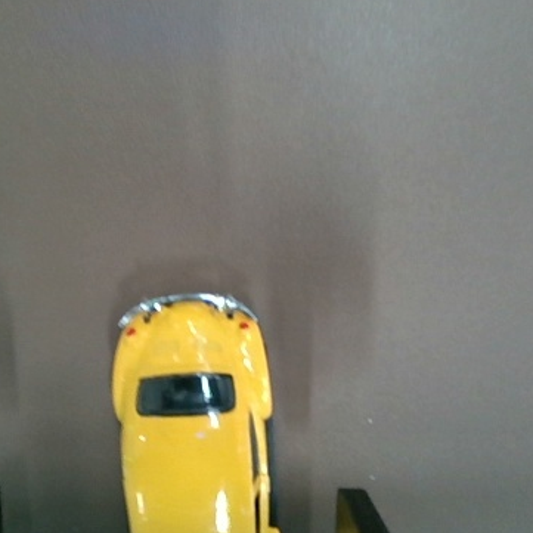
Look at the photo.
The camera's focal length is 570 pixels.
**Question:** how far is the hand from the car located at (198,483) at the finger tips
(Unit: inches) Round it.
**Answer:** 1 inch

